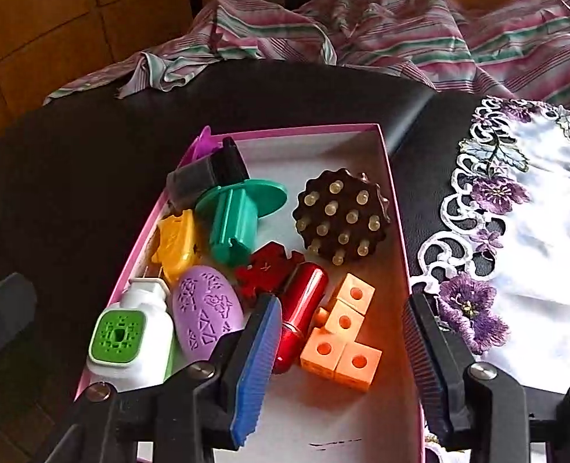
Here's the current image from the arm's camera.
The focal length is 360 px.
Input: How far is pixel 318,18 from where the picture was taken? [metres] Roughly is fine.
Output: Around 0.81 metres.
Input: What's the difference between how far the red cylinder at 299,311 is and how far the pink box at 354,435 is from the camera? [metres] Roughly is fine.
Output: Estimated 0.04 metres.
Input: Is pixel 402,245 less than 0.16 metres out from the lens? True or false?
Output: False.
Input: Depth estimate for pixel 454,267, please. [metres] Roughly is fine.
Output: I'd estimate 0.23 metres.
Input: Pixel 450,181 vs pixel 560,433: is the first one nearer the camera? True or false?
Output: False.
